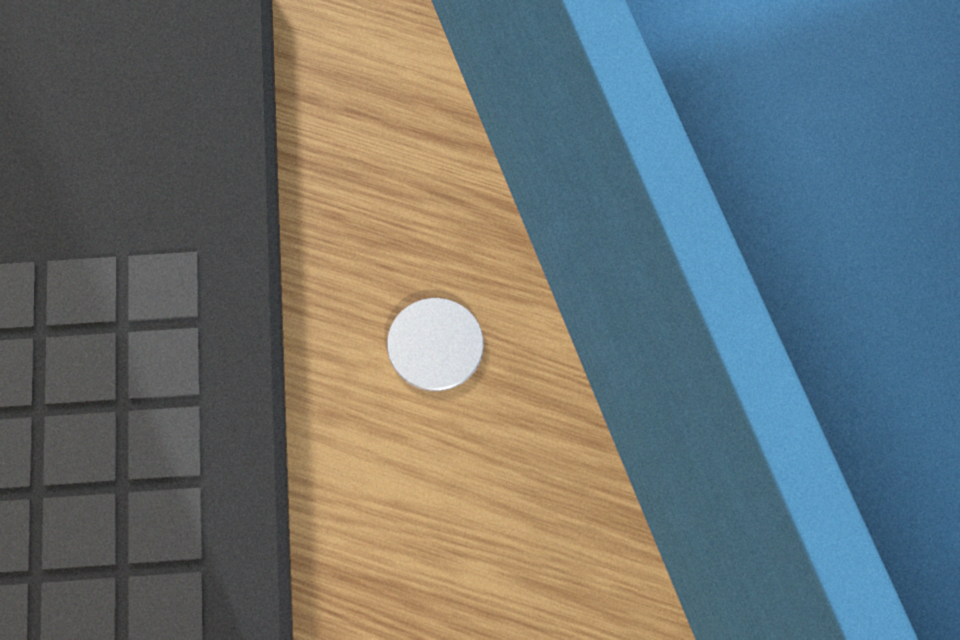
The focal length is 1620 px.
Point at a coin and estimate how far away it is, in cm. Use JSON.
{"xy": [435, 344], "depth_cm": 38.7}
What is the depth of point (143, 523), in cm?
36.1
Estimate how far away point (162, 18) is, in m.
0.404
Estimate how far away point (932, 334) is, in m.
0.388
